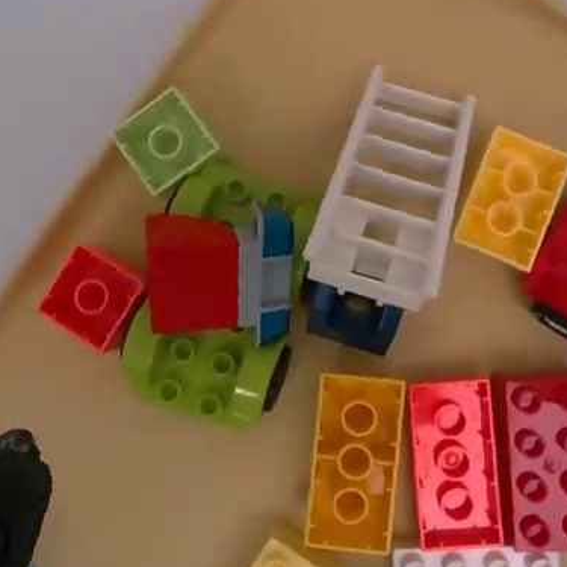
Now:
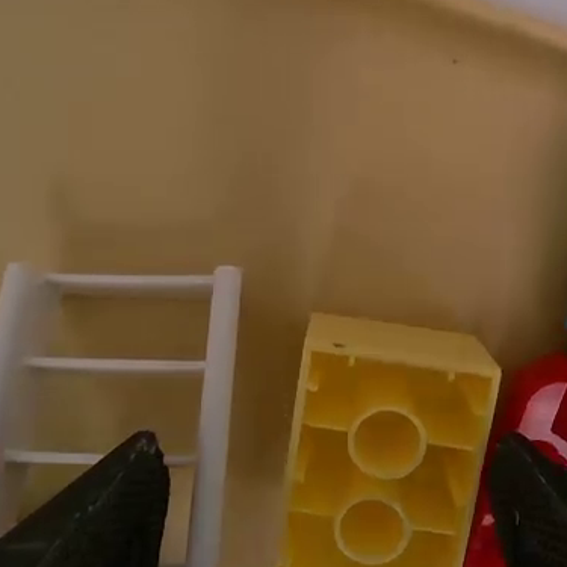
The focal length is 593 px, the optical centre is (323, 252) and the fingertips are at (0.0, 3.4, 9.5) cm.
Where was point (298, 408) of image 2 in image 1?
[486, 153]
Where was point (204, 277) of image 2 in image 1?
[455, 101]
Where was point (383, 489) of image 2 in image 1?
[513, 201]
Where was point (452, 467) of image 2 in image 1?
[543, 200]
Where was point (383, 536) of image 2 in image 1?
[507, 223]
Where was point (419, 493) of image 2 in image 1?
[527, 209]
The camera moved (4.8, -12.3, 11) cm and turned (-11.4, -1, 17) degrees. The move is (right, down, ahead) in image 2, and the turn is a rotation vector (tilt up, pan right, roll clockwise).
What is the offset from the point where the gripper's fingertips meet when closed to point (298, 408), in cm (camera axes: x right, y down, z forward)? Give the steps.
Same point in image 1: (486, 153)
Lens distortion: small
Corrected for the turn = (486, 153) rotated by (11.4, 1, -17) degrees = (451, -23)
Shift in y = -23 − 408 = -431 px
Pixels from centre = -23 − 252 = -275 px
Depth = (focal length × move down − pixels from centre × move ahead) ÷ shift = (593 × (-12.3) − (-275) × 11) ÷ (-431) = (-7293.9 − (-3025)) ÷ (-431) = -4268.9 ÷ (-431) = 9.9 cm
Right of the camera = (x − centre x) × depth ÷ focal length = (298 − 323) × 9.9 ÷ 593 = -0.4 cm
Down from the camera = (y − centre y) × depth ÷ focal length = (408 − 252) × 9.9 ÷ 593 = 2.6 cm
Offset = (right, down, depth) − fingertips = (-0.4, 2.6, 9.9) − (0.0, 3.4, 9.5) = (-0.4, -0.8, 0.4) cm
Would closing now pinch that exact spot? maybe
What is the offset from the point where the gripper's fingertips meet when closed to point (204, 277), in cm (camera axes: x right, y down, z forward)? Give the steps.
Same point in image 1: (455, 101)
Lens distortion: small
Corrected for the turn = (455, 101) rotated by (11.4, 1, -17) degrees = (404, -70)
Shift in y = -70 − 277 = -347 px
Pixels from centre = -70 − 252 = -322 px
Depth = (focal length × move down − pixels from centre × move ahead) ÷ shift = (593 × (-12.3) − (-322) × 11) ÷ (-347) = (-7293.9 − (-3542)) ÷ (-347) = -3751.9 ÷ (-347) = 10.8 cm
Right of the camera = (x − centre x) × depth ÷ focal length = (204 − 323) × 10.8 ÷ 593 = -2.2 cm
Down from the camera = (y − centre y) × depth ÷ focal length = (277 − 252) × 10.8 ÷ 593 = 0.5 cm
Offset = (right, down, depth) − fingertips = (-2.2, 0.5, 10.8) − (0.0, 3.4, 9.5) = (-2.2, -2.9, 1.3) cm
Would closing now pinch that exact spot? no
